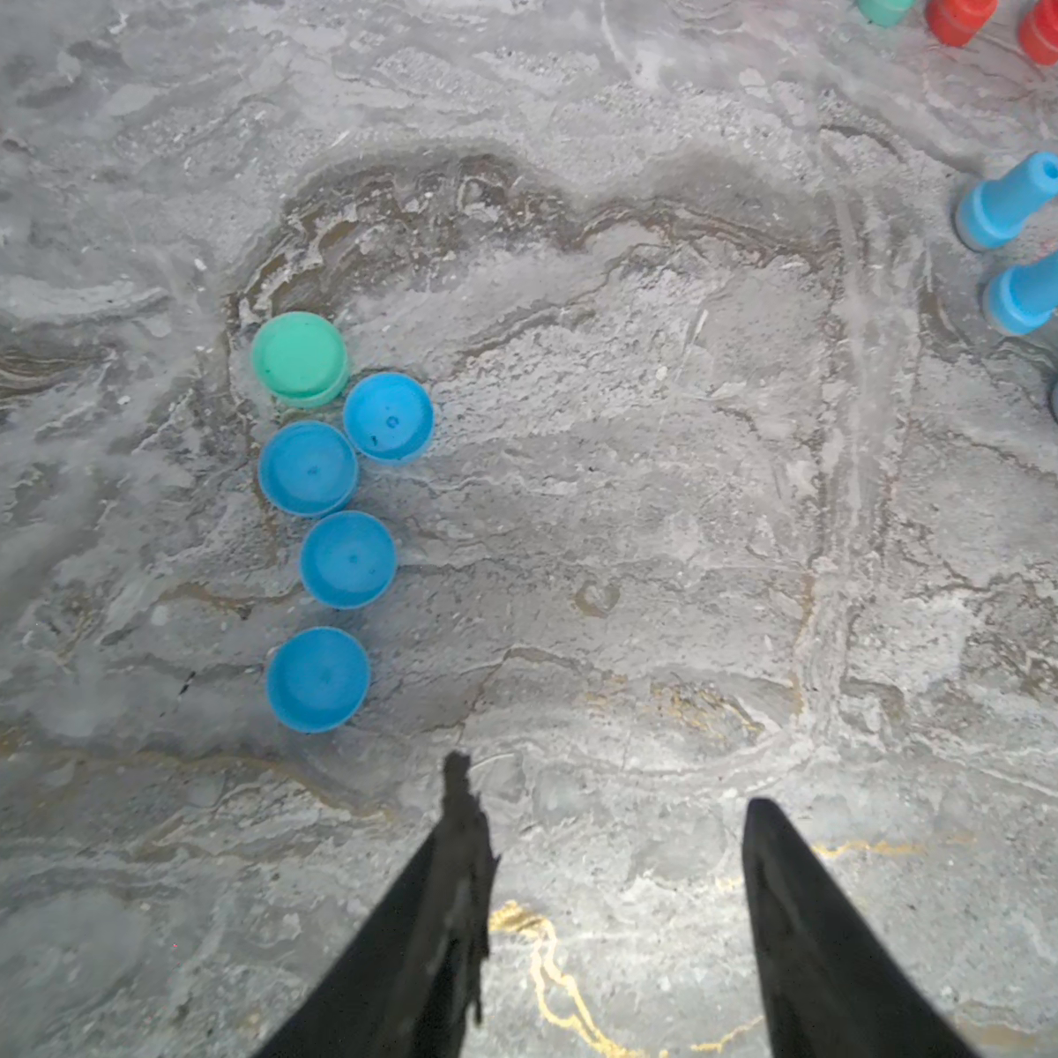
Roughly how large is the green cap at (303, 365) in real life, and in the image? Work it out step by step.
Actual size ≈ 2.9 cm
Edges: (279, 315), (323, 404)
Apparent size = √((323 - 279)² + (404 - 315)²) = 99 px
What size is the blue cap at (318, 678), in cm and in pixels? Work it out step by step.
Actual size ≈ 2.6 cm
Edges: (300, 633), (337, 725)
Apparent size = √((337 - 300)² + (725 - 633)²) = 99 px
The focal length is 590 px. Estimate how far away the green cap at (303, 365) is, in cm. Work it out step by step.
Depth = focal length × actual size / apparent size = 590 × 2.9 / 99 = 17.3 cm
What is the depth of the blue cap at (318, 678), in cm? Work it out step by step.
Depth = focal length × actual size / apparent size = 590 × 2.6 / 99 = 15.5 cm
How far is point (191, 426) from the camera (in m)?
0.175
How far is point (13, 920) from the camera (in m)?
0.146
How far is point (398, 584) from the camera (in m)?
0.180
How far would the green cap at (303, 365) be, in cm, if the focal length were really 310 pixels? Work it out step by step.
Depth = focal length × actual size / apparent size = 310 × 2.9 / 99 = 9.1 cm
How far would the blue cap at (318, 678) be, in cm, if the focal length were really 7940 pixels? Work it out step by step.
Depth = focal length × actual size / apparent size = 7940 × 2.6 / 99 = 208.5 cm
